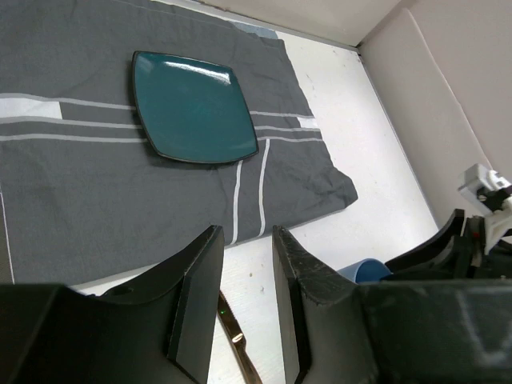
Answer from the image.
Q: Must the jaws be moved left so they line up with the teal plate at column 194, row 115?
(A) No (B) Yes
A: (B) Yes
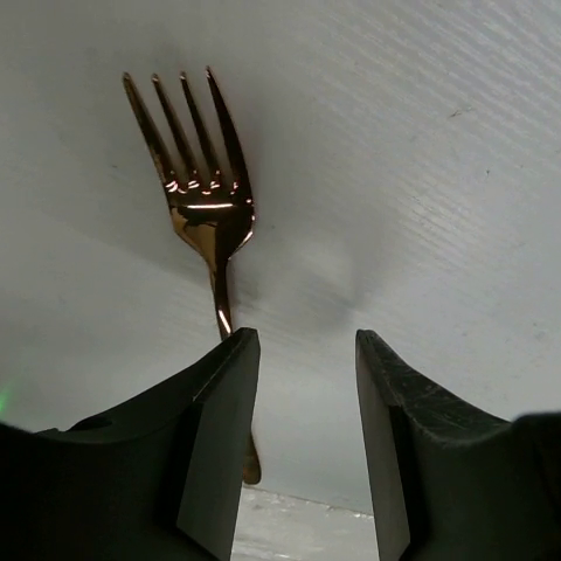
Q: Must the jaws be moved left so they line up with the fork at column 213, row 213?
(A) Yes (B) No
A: (A) Yes
